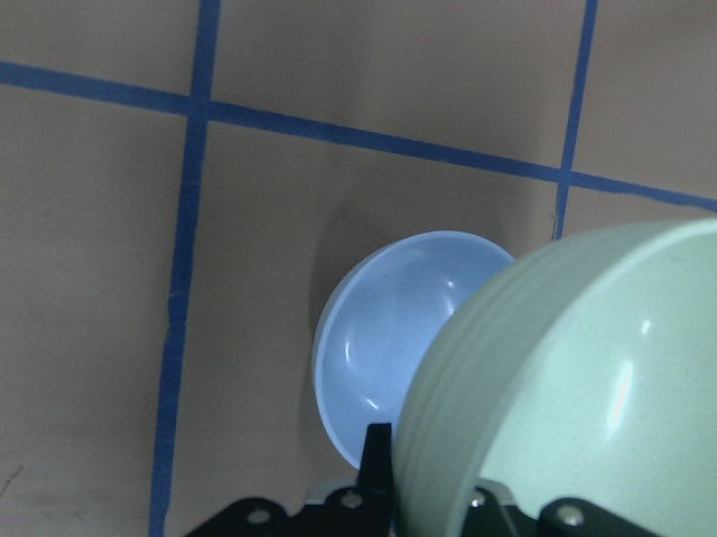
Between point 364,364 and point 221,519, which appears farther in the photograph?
point 364,364

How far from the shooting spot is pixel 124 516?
0.27 meters

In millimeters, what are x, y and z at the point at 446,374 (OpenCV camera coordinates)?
(19, 24, 118)

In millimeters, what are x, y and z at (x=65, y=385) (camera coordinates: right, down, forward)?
(-145, 56, 255)

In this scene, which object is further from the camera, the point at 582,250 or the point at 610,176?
the point at 610,176

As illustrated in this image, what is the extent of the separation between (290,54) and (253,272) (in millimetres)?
118

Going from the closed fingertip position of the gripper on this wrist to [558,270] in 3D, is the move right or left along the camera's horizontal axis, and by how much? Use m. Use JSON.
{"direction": "right", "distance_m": 0.031}

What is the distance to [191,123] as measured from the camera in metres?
0.26

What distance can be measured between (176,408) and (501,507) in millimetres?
211

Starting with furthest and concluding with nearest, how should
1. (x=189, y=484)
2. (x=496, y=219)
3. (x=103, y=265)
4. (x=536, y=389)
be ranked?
(x=496, y=219) > (x=189, y=484) > (x=103, y=265) > (x=536, y=389)

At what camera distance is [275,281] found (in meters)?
0.29

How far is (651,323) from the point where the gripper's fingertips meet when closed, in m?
0.09

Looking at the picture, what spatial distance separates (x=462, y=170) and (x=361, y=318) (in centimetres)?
11.3

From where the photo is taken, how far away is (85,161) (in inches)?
9.66

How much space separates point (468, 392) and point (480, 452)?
0.041 ft

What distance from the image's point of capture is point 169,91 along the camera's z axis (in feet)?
0.84

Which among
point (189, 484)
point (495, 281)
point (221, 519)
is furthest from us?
point (189, 484)

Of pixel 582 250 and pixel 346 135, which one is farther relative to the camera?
pixel 346 135

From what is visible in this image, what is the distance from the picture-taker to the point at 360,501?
0.11 m

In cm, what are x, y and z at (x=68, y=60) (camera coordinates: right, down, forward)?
(-13.4, -9.6, 23.7)

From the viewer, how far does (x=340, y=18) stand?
0.924 ft

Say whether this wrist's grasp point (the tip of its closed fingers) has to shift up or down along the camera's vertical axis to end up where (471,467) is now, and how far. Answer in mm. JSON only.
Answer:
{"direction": "up", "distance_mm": 19}

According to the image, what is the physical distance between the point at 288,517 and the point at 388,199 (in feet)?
0.73

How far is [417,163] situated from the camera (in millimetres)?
311

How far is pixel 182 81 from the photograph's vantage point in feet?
0.84

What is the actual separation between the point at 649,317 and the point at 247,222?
19.4 centimetres

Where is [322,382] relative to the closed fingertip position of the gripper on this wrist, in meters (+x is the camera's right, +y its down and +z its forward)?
(-0.031, -0.005, 0.086)
